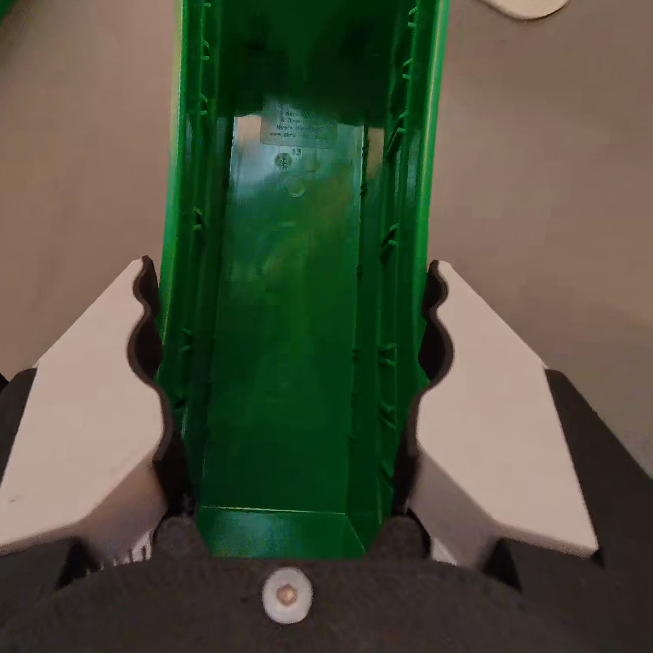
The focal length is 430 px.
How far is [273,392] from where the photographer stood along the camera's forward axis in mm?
215

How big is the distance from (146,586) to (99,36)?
0.418 meters

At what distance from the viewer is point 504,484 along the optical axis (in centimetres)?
7.0

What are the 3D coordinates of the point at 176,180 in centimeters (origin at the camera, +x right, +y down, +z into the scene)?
(-5.1, -4.9, 13.7)

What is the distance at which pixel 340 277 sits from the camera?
0.726ft

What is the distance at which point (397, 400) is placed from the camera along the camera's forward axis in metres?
0.156

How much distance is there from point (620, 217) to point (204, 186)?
28.6 cm

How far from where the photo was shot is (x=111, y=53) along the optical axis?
1.055ft

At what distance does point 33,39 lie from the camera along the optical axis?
32.3cm

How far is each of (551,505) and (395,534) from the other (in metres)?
0.024

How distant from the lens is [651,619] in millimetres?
57

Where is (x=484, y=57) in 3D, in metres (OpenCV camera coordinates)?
(0.115, -0.201, 0.314)

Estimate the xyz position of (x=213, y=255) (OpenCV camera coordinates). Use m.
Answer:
(-0.055, -0.035, 0.199)

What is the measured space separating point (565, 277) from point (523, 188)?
0.225ft

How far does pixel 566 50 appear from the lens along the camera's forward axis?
31.3 centimetres

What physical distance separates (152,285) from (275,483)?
0.435ft

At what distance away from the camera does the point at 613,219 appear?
30.7cm
